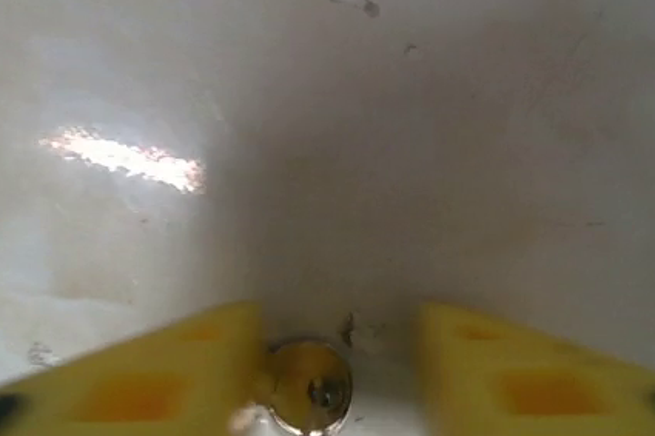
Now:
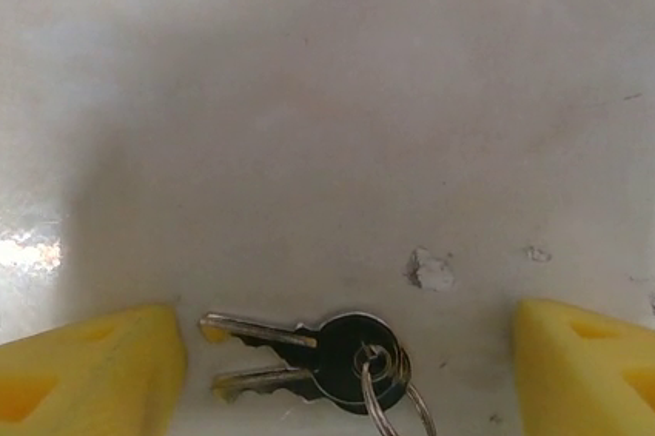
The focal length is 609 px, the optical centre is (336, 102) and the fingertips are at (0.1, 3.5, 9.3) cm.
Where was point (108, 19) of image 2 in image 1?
[106, 41]
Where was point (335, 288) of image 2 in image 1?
[274, 329]
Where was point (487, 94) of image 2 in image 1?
[452, 190]
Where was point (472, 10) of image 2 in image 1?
[451, 106]
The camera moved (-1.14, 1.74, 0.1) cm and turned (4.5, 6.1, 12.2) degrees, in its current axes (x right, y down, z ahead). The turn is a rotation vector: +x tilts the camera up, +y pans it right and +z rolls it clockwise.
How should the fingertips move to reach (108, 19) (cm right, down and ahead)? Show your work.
Match in image 1: (106, 41)
Lens distortion: small
Corrected for the turn = (106, 41) rotated by (-4.5, -6.1, -12.2) degrees = (26, 146)
Disparity in y = 146 − 19 = 127 px
Pixels from centre = 146 − 102 = 44 px
Depth = (focal length × move down − pixels from centre × move ahead) ÷ disparity = (609 × 1.74 − 44 × 0.1) ÷ 127 = (1059.66 − 4.4) ÷ 127 = 1055.26 ÷ 127 = 8.3 cm
Right of the camera = (x − centre x) × depth ÷ focal length = (108 − 336) × 8.3 ÷ 609 = -3.1 cm
Down from the camera = (y − centre y) × depth ÷ focal length = (19 − 102) × 8.3 ÷ 609 = -1.1 cm
Offset = (right, down, depth) − fingertips = (-3.1, -1.1, 8.3) − (0.1, 3.5, 9.3) = (-3.2, -4.6, -1.0) cm
Between the fingers? no
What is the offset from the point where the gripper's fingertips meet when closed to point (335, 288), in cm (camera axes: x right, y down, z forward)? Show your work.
Match in image 1: (274, 329)
Lens distortion: small
Corrected for the turn = (274, 329) rotated by (-4.5, -6.1, -12.2) degrees = (262, 404)
Disparity in y = 404 − 288 = 116 px
Pixels from centre = 404 − 102 = 302 px
Depth = (focal length × move down − pixels from centre × move ahead) ÷ disparity = (609 × 1.74 − 302 × 0.1) ÷ 116 = (1059.66 − 30.2) ÷ 116 = 1029.46 ÷ 116 = 8.9 cm
Right of the camera = (x − centre x) × depth ÷ focal length = (335 − 336) × 8.9 ÷ 609 = 0.0 cm
Down from the camera = (y − centre y) × depth ÷ focal length = (288 − 102) × 8.9 ÷ 609 = 2.7 cm
Offset = (right, down, depth) − fingertips = (0.0, 2.7, 8.9) − (0.1, 3.5, 9.3) = (-0.1, -0.8, -0.4) cm
Between the fingers? yes
